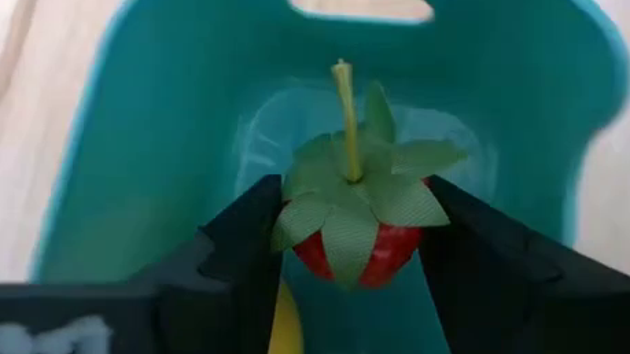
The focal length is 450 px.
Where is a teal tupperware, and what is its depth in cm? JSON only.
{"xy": [503, 73], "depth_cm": 10.9}
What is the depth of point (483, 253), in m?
0.070
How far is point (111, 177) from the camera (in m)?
0.104
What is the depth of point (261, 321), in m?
0.075
